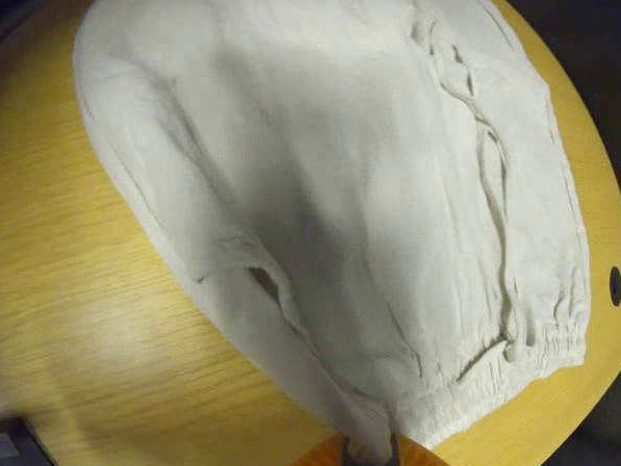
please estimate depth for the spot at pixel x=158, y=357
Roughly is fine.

0.12 meters

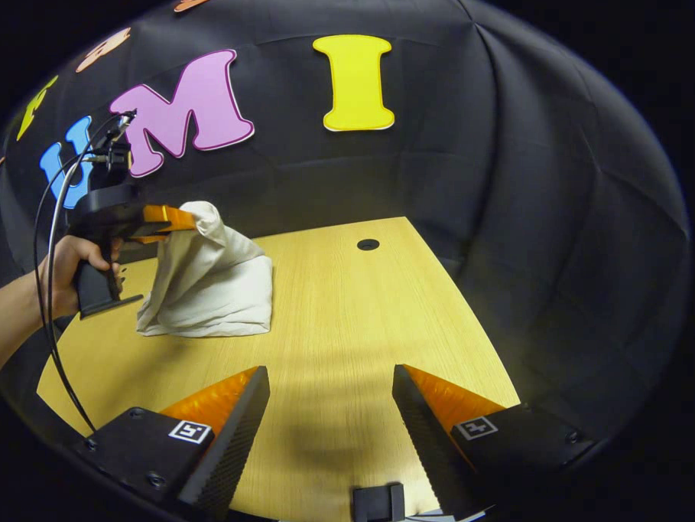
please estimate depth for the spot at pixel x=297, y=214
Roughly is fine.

0.66 meters

